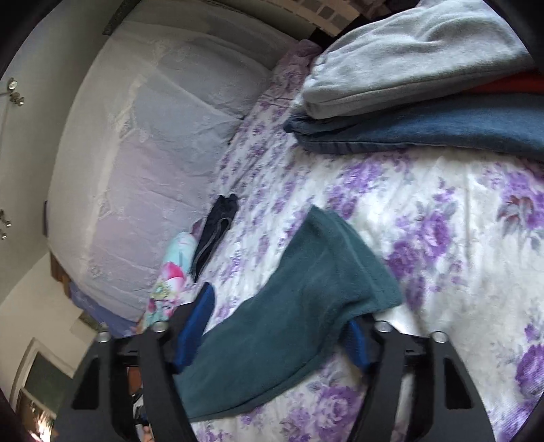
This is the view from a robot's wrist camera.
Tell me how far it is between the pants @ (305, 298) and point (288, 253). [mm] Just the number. 54
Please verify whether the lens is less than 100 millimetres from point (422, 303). yes
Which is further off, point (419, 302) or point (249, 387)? point (249, 387)
